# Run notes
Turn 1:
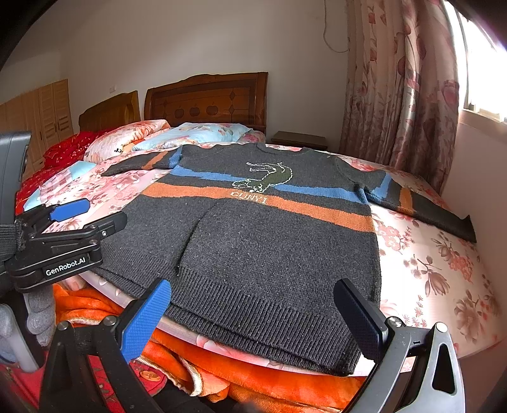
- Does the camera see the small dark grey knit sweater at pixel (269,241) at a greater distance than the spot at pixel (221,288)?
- yep
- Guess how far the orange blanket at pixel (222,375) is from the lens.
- 0.148 meters
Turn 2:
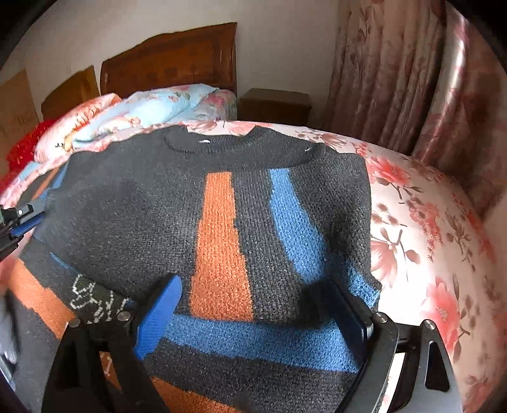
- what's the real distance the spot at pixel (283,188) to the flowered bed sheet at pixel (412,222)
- 0.162 meters
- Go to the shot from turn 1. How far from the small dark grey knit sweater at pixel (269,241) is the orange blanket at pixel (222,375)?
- 0.168 meters
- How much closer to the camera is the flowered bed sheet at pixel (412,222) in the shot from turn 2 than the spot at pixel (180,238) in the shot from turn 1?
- 0.076 meters
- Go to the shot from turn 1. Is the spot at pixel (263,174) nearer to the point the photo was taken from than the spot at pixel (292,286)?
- nope
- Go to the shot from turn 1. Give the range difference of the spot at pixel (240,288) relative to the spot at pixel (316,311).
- 0.025 meters
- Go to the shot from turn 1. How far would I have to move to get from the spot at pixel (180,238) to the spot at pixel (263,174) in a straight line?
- 0.215 meters
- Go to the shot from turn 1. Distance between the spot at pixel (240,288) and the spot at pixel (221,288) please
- 0.020 meters
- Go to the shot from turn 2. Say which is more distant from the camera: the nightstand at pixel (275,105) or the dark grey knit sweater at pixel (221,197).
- the nightstand
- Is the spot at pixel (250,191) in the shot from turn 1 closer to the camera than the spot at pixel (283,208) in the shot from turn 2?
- nope
